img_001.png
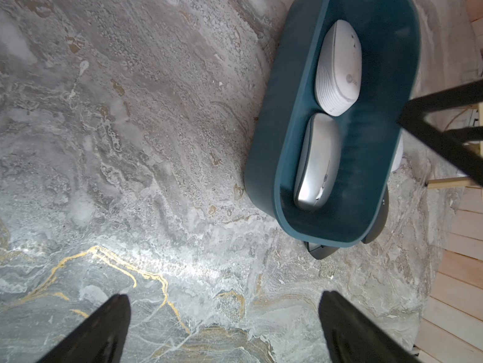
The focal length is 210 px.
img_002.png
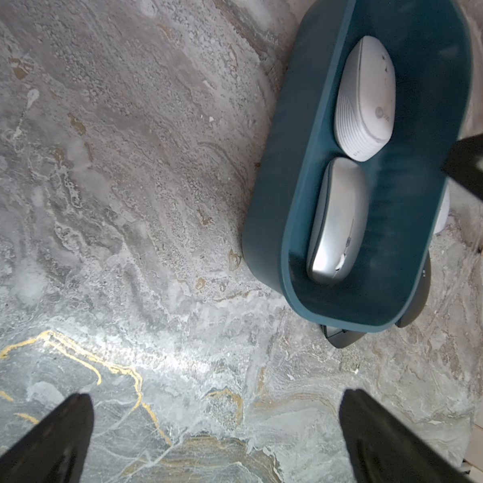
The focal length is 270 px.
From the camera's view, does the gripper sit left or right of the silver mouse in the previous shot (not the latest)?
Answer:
Left.
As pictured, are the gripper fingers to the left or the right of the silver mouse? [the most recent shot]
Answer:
Left.
